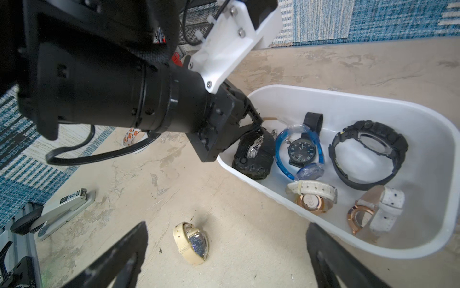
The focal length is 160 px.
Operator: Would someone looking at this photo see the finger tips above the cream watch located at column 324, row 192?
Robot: No
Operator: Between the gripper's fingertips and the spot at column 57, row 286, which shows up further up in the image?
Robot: The gripper's fingertips
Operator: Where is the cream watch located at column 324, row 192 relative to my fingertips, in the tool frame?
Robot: Right by 4.0 in, down by 1.3 in, forward by 2.7 in
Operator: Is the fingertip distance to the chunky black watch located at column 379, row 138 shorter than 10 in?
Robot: Yes
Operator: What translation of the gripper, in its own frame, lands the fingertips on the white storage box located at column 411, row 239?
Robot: Right by 7.8 in, down by 3.0 in, forward by 2.0 in
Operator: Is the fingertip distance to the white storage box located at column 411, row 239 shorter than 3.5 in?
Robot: No
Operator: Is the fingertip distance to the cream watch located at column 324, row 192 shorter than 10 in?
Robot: Yes
